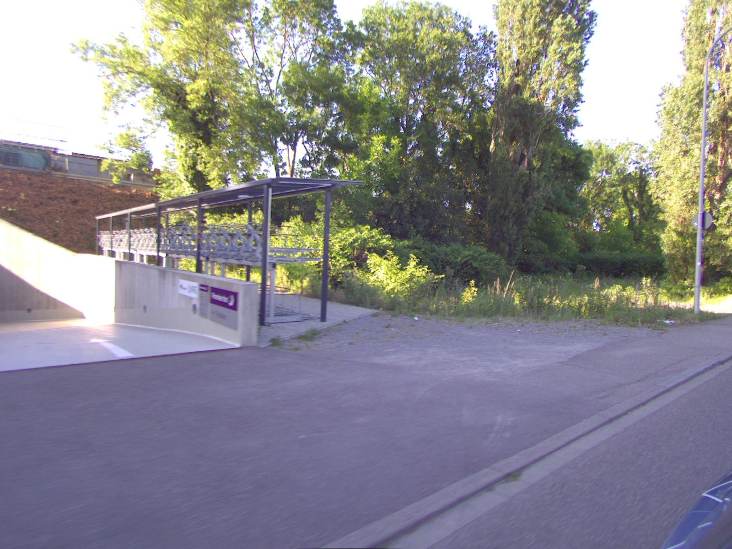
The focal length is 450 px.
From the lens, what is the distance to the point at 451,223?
110 feet

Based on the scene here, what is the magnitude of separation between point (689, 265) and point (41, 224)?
38.8m

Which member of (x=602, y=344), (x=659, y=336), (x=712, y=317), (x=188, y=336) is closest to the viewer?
(x=188, y=336)

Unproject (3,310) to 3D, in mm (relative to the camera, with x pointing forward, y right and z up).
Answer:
(21159, -17268, -1645)

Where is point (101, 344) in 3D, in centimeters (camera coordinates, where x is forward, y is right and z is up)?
(729, -431, -109)

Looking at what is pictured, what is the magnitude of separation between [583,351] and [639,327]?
16.2 feet

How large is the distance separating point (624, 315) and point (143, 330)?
12988 mm

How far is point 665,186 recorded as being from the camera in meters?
27.1

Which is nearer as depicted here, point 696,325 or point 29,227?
point 696,325

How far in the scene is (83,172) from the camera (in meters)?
35.7

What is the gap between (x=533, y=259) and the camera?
46.3 m

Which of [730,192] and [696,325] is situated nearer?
[696,325]

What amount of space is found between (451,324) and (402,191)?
860 inches

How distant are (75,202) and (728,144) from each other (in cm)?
4075

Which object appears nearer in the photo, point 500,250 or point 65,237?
point 65,237

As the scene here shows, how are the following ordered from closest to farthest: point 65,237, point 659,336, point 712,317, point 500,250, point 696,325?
point 659,336, point 696,325, point 712,317, point 65,237, point 500,250

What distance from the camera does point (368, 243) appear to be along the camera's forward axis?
75.2 feet

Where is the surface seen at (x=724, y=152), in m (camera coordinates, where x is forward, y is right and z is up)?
(26.42, 20.40, 6.72)

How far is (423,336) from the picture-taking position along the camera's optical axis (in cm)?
904

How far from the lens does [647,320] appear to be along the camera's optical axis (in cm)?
1343

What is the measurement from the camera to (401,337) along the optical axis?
28.8 feet

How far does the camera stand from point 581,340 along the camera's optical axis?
30.7 ft

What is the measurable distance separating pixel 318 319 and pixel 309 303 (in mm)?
3047
